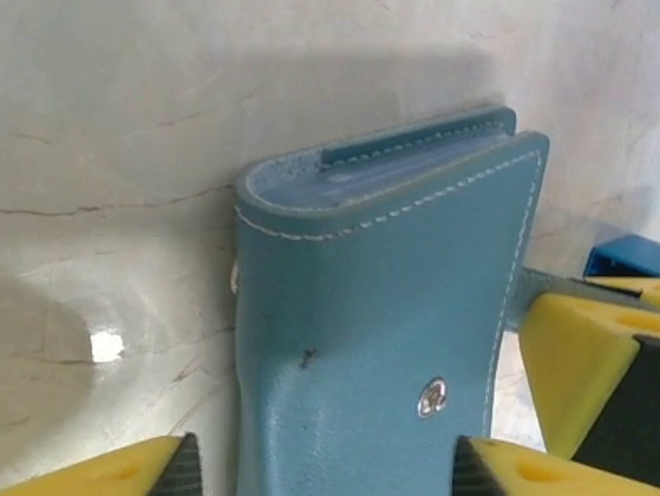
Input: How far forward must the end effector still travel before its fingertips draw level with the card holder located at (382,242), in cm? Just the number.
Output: 2.2
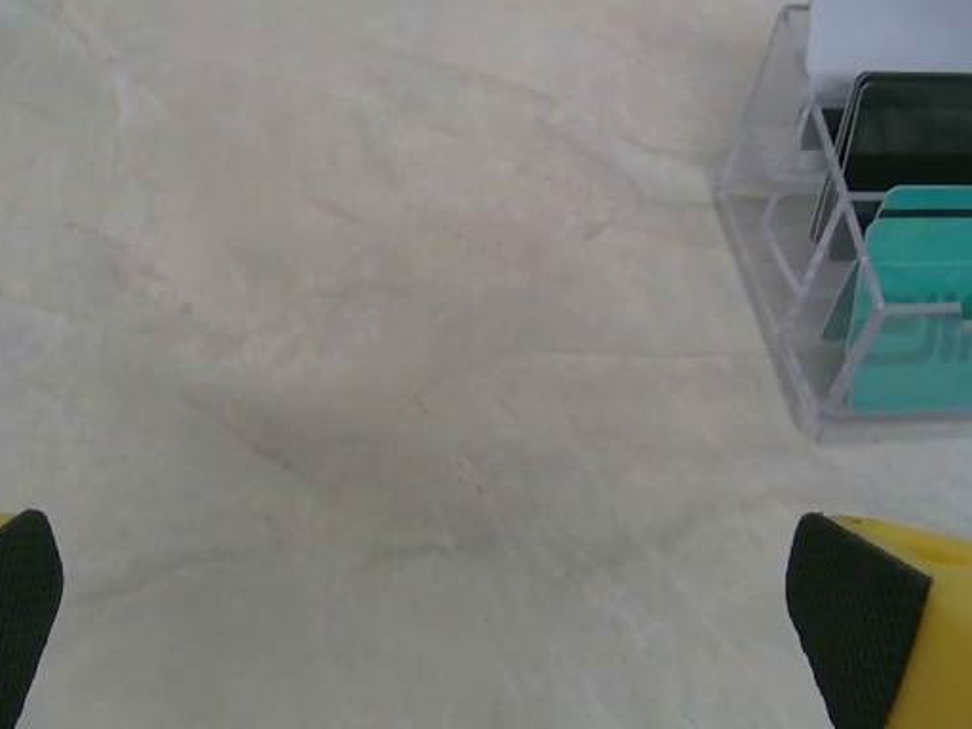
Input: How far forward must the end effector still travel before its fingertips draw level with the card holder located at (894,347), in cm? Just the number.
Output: 10.5
